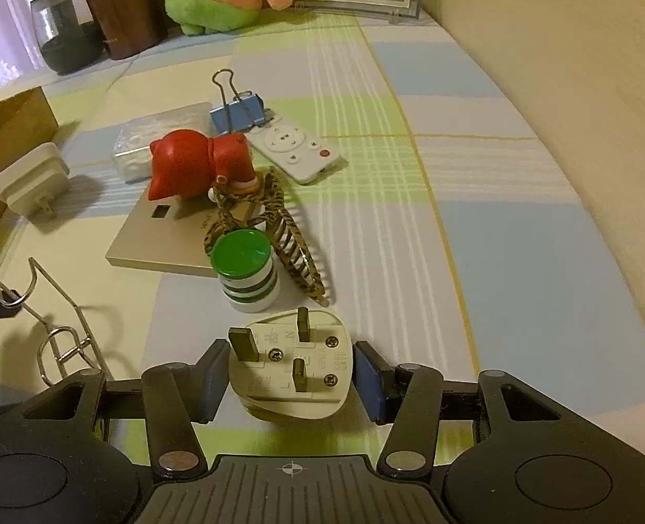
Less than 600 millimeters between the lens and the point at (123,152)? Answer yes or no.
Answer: Yes
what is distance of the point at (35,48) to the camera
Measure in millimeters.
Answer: 1169 millimeters
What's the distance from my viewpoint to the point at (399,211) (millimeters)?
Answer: 239 millimeters
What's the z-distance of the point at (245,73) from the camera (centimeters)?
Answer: 39.1 centimeters
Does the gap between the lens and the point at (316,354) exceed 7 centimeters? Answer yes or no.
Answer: Yes
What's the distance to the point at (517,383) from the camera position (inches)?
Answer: 3.2 inches
